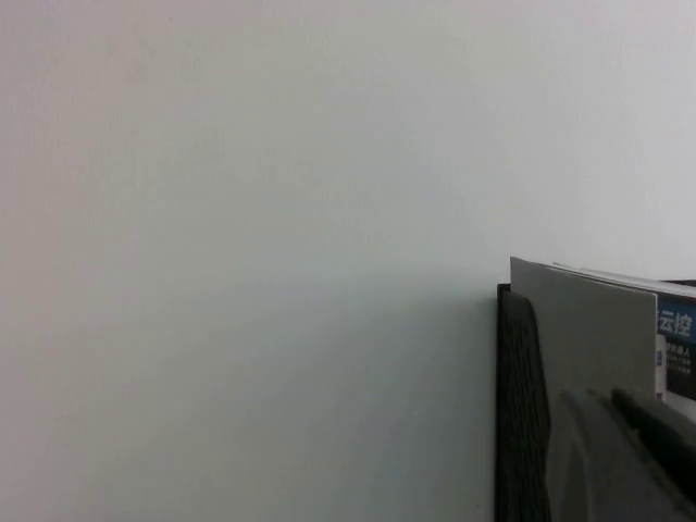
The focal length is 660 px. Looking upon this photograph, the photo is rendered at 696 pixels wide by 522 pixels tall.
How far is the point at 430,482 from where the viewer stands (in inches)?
24.50

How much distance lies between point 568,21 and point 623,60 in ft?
0.203

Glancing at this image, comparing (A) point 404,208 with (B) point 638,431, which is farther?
(A) point 404,208

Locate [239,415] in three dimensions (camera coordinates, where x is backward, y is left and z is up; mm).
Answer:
(-604, 101, -136)

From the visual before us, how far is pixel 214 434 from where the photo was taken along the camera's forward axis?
0.604m

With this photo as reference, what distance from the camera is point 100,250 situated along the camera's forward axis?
1.916ft

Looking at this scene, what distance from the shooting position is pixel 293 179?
591 mm

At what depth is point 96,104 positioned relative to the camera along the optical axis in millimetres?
573

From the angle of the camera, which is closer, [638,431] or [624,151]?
[638,431]

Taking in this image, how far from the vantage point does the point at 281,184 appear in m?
0.590

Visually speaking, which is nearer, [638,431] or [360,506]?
[638,431]

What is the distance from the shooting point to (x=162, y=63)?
1.884 feet

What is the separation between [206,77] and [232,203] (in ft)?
0.364

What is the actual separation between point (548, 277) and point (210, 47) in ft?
1.129

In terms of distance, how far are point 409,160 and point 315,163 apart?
0.084 meters

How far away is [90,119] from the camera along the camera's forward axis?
0.574 m

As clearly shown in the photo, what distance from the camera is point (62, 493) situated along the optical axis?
0.599 meters

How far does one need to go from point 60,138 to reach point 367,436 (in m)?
0.379

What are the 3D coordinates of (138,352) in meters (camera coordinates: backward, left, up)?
(-0.593, 0.189, -0.077)

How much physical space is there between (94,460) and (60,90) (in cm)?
32.7

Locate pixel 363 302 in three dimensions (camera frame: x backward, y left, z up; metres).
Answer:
(-0.603, -0.012, -0.033)
